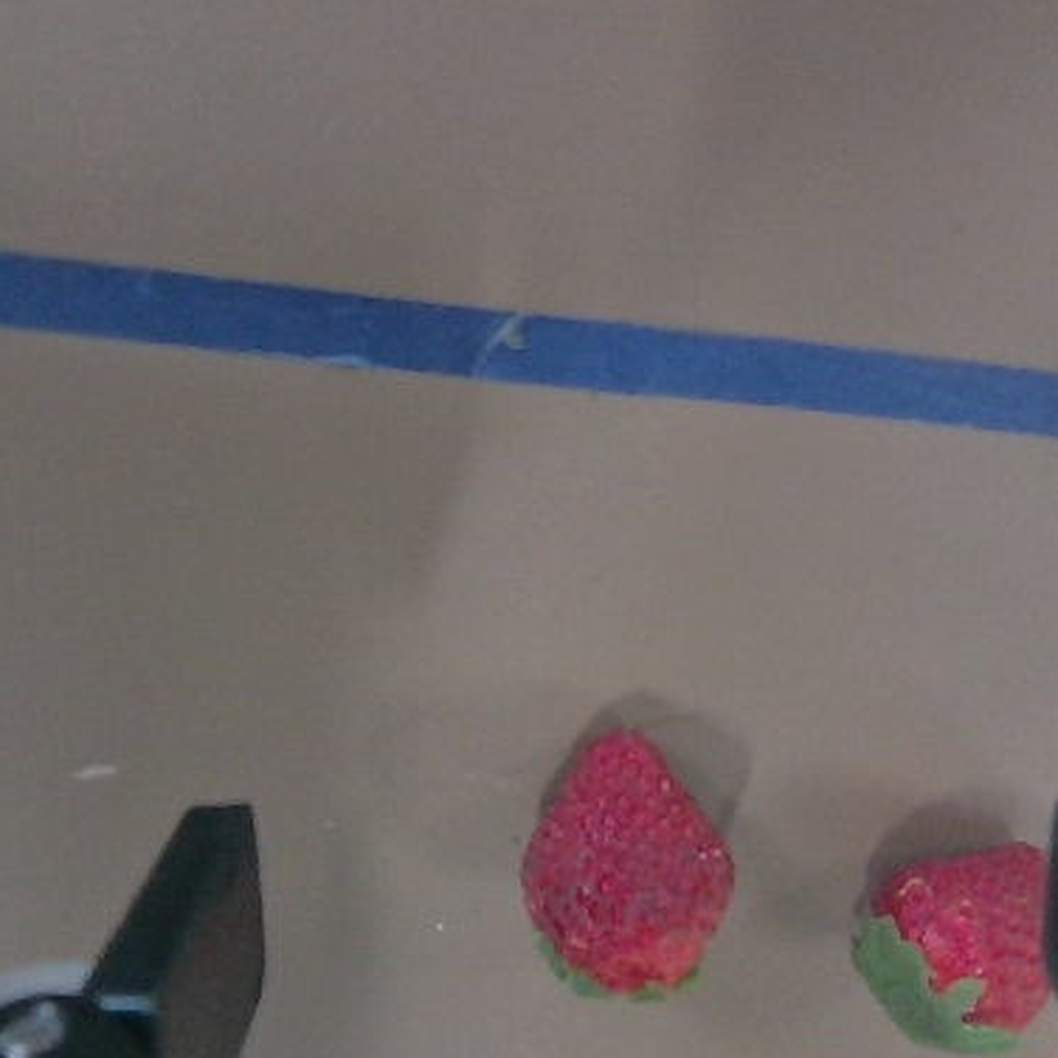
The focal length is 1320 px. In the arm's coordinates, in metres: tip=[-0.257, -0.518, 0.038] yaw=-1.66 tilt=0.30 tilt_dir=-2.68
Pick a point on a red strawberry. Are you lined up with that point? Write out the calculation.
Red strawberry: at (628, 865)
Going straight down, the gripper lands at: (588, 653)
Offset right in the image ≈ 0.002 m
Offset up in the image ≈ -0.022 m
Image right, in the arm's axes = (cos(yaw), sin(yaw)) = (cos(-1.66), sin(-1.66)) = (-0.089, -0.996)
Image up, in the arm's axes = (-sin(yaw), cos(yaw)) = (0.996, -0.089)
Move = offset right × image right + offset up × image up = 0.002 × (-0.089, -0.996) + (-0.022) × (0.996, -0.089) = (-0.022, 0.000) m
New position = tip + move = (-0.257, -0.518) + (-0.022, 0.000) = (-0.279, -0.518) m
Length of the move = √((-0.022)² + 0.000²) = 0.022 m
Lined up (within 0.02 m)? 0.022 ≥ 0.02, so no
